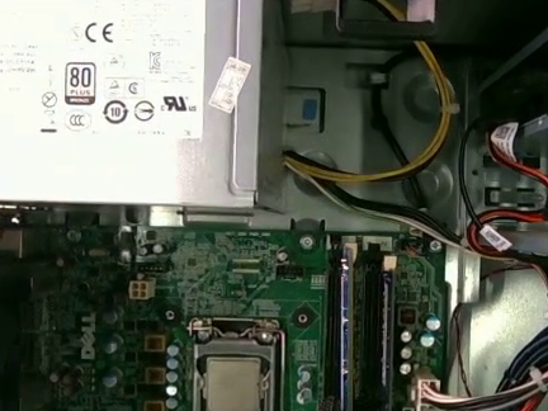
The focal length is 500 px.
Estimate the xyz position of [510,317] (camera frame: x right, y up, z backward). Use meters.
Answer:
(0.142, -0.067, -0.288)

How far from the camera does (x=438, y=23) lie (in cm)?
14.5

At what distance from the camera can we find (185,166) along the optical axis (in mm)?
146

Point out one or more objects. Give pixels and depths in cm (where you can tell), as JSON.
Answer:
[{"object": "thin blue-green strip", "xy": [344, 330]}, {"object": "processor", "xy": [228, 387], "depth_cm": 27.8}, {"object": "green motherboard", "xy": [228, 280], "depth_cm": 28.7}, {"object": "power supply", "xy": [78, 51], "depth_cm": 15.0}]

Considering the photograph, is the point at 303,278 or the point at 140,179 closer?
the point at 140,179

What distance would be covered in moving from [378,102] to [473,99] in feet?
0.18

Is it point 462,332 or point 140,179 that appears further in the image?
point 462,332

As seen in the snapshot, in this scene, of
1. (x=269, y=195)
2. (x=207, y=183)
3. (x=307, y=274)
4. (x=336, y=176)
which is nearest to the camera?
(x=207, y=183)

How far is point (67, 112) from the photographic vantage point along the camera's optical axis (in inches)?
5.88

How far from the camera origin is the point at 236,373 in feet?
0.91

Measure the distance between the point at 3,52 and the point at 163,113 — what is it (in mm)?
49

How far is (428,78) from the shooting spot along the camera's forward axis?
0.29 m

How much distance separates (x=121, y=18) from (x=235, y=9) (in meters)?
0.03

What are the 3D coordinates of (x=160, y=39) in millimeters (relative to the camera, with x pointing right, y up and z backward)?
(-32, 47, -148)

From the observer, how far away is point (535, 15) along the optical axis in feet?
0.69

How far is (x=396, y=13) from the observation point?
0.15m

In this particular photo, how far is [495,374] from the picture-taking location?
28.7 cm

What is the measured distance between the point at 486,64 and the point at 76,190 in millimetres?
237
